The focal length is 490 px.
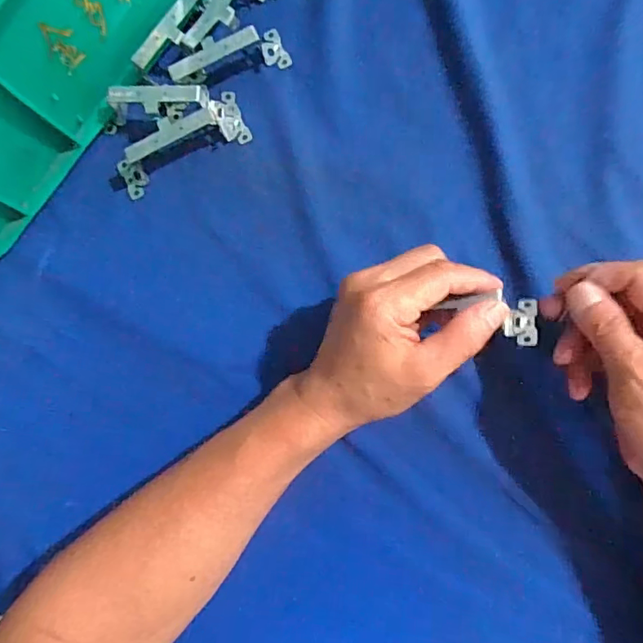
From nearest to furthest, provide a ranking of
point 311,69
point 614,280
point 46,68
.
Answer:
point 614,280
point 46,68
point 311,69

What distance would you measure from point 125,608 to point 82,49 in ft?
1.201

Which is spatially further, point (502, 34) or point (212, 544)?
point (502, 34)

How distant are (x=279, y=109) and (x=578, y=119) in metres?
0.221

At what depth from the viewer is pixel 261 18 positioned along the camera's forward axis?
0.399 meters

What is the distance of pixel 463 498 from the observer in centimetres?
33.9

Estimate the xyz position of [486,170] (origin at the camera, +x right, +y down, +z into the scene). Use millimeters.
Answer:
(119, -108, 353)

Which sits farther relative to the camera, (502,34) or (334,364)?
(502,34)

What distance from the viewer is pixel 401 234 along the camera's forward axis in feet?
1.183

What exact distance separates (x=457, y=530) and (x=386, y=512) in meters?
0.051

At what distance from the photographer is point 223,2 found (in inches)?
14.81

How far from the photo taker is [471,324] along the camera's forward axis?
273 millimetres

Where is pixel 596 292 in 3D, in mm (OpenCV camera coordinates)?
(160, -16, 279)

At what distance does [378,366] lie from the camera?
0.278 meters

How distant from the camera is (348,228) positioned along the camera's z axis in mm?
363

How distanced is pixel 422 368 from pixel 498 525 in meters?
0.144

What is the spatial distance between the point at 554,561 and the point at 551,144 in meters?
0.289

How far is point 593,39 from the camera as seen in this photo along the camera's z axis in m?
0.353

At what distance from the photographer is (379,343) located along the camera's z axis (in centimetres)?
27.2

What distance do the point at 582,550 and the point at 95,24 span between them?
0.486 metres

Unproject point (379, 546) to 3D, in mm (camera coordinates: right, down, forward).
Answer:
(42, 162, 347)

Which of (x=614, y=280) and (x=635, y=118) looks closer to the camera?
(x=614, y=280)

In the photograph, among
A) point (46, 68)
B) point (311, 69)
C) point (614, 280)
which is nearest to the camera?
point (614, 280)
